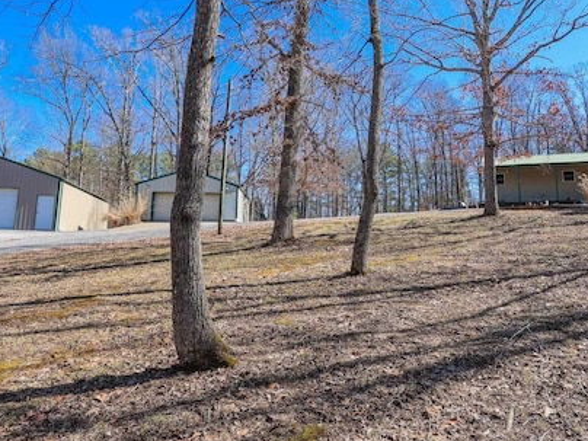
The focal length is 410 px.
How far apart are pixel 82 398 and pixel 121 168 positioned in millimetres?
29148

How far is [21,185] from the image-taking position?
20.8 metres

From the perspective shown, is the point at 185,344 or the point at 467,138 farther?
the point at 467,138

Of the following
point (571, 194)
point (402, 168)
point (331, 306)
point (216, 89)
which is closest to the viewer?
point (331, 306)

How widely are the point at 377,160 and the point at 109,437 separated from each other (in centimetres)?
371

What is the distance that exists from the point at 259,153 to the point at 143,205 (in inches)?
358

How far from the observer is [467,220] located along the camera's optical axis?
30.8ft

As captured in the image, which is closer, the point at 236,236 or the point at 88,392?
the point at 88,392

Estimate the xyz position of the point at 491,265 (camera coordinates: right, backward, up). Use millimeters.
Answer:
(2490, -4834, -571)

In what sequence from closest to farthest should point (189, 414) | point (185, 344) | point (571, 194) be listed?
1. point (189, 414)
2. point (185, 344)
3. point (571, 194)

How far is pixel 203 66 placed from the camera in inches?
109

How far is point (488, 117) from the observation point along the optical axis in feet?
30.7

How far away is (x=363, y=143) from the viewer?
2435 centimetres

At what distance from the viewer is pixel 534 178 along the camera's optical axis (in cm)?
1930

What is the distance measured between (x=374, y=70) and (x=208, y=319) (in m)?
3.55

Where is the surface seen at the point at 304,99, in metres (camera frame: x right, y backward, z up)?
(0.22, -6.99, 2.12)

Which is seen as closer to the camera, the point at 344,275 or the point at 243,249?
the point at 344,275

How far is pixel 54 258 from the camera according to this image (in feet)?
29.9

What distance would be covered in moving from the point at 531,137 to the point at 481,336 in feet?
29.9

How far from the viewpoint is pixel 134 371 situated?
3026 millimetres

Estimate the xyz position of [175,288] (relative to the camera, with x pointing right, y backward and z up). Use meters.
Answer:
(-0.73, -2.84, -0.43)

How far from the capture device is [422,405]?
219 centimetres

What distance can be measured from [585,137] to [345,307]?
30.2 metres
